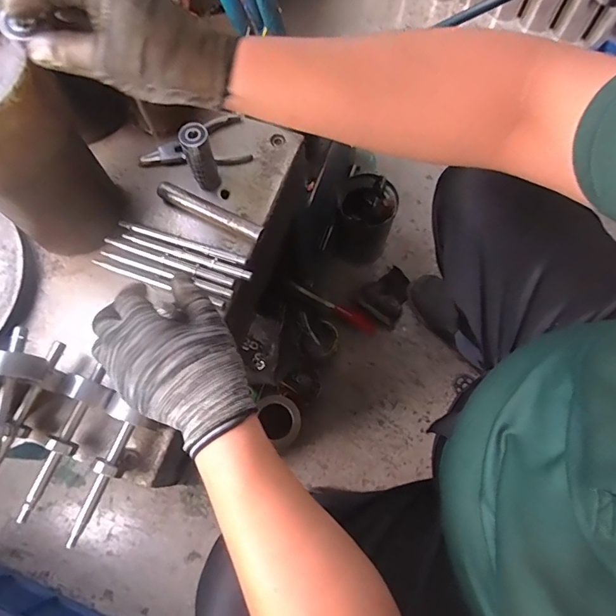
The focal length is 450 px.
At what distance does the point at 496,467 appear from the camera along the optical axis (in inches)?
14.65

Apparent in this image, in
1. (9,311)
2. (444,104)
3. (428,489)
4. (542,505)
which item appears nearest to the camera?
(542,505)

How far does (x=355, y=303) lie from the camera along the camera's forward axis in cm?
95.5

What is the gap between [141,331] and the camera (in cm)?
37.2

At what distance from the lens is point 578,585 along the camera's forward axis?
10.27 inches

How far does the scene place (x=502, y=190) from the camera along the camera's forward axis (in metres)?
0.47

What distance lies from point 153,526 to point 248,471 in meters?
0.60

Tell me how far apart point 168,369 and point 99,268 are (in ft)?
0.74

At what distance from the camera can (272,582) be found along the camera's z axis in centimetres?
33.6

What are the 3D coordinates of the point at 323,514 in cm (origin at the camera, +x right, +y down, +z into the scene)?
(1.3, 17.3, 38.0)

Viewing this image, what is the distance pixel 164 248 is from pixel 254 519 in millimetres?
322

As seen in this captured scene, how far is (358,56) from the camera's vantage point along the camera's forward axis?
349 mm

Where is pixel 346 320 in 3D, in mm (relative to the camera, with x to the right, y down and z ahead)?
(81, 26, 945)

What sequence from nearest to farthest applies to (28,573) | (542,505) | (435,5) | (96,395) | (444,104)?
(542,505) < (444,104) < (96,395) < (28,573) < (435,5)

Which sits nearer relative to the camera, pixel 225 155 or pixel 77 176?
pixel 77 176

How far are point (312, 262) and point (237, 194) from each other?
448 mm

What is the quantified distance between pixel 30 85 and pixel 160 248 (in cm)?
20.8

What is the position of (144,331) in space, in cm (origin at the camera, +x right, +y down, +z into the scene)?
(-13.4, 1.9, 37.1)

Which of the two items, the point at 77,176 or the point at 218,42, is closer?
the point at 218,42

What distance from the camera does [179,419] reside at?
37.5 cm

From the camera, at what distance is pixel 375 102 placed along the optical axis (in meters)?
0.36

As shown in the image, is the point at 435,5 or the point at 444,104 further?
the point at 435,5

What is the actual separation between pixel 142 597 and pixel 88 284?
60.7cm
